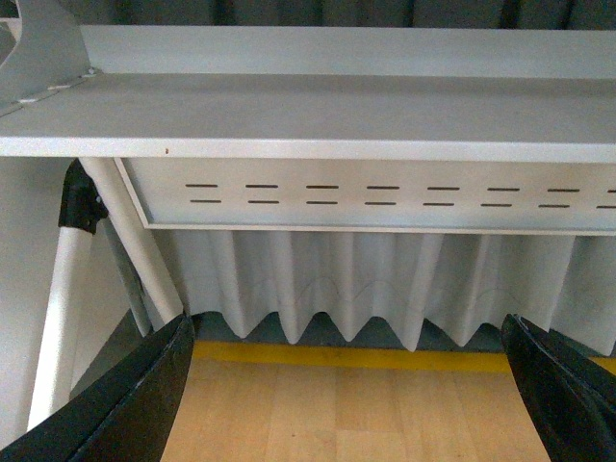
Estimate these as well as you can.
Q1. Estimate the true distance between the surface at (226, 319) and the surface at (278, 125). [cm] Digits only.
A1. 48.3

Q2. Give the depth of the surface at (278, 125) relative to the camera. [cm] Digits only.
A2. 38.4

Q3. Depth to the surface at (245, 15), please. [cm] Digits only.
A3. 52.8

